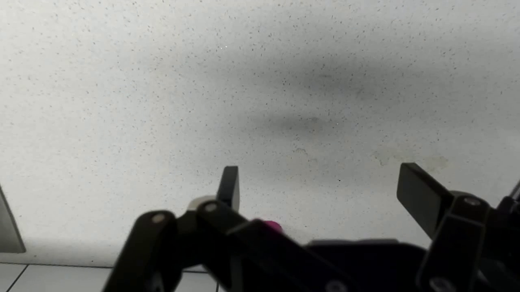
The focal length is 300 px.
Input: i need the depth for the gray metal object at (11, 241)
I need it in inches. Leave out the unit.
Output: 23.5
